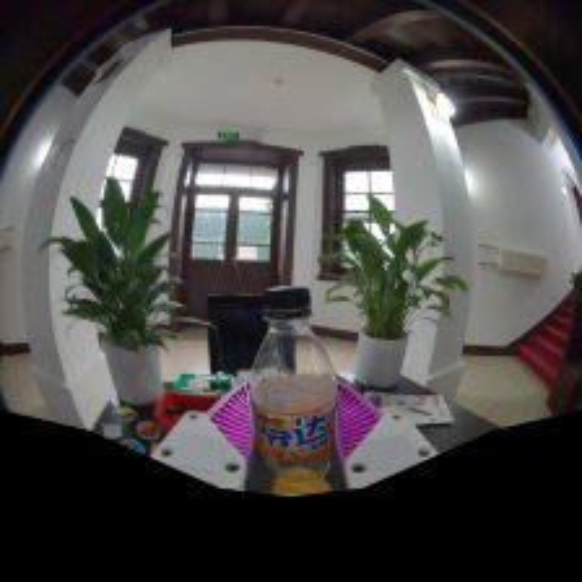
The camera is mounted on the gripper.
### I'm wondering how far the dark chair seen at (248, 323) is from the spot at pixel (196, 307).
Approx. 321.7 cm

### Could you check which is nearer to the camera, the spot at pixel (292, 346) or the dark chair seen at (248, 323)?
The spot at pixel (292, 346)

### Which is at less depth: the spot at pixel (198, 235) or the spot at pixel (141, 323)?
The spot at pixel (141, 323)

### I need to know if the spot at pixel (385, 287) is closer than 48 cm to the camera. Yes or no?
No

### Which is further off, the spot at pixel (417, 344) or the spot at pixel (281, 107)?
The spot at pixel (281, 107)

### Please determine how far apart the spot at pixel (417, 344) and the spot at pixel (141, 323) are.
Approx. 142.7 cm

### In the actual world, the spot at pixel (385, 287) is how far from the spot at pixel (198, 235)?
Approx. 384.7 cm

